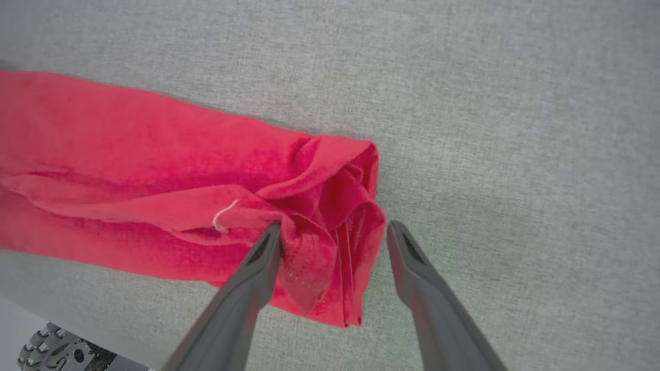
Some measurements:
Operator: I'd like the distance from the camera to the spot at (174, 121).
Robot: about 15.4 centimeters
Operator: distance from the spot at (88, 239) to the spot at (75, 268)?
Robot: about 5.1 centimeters
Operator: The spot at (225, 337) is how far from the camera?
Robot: about 6.1 centimeters
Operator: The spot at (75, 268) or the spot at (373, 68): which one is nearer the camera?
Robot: the spot at (373, 68)
